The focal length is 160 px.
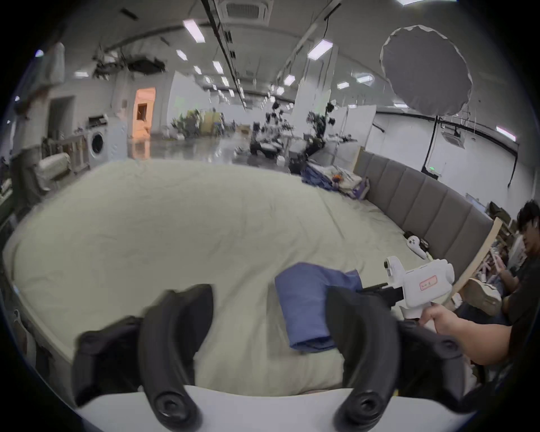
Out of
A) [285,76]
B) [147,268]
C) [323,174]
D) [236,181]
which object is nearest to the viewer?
[147,268]

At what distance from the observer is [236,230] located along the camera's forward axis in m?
0.425

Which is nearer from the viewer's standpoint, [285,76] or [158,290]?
[158,290]

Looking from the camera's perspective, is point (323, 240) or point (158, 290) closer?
point (158, 290)

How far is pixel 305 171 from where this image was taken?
114.0 centimetres

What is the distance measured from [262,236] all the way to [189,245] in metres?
0.193

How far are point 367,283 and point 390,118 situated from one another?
994.8 cm

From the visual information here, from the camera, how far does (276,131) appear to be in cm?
383.1

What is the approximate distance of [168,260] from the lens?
28.1 centimetres

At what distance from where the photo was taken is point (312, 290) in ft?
0.730

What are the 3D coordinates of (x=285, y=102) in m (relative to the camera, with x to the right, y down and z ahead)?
(0.683, -5.090, 5.913)

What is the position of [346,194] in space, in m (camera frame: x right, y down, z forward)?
(0.516, -0.153, 1.004)

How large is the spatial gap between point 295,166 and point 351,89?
681.5 centimetres

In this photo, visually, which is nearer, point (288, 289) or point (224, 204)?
point (288, 289)

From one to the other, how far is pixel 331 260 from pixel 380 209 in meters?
0.778

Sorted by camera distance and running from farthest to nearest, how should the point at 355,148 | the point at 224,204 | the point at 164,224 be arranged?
the point at 355,148
the point at 224,204
the point at 164,224

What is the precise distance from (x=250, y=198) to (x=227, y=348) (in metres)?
0.522

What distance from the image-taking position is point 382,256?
1.529ft

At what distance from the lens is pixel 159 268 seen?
0.256 m

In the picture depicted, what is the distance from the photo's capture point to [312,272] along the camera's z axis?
0.844 ft

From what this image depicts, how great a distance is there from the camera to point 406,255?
0.501 meters

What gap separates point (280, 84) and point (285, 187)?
24.323 feet

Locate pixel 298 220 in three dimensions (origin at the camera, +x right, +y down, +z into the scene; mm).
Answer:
(98, 14, 554)
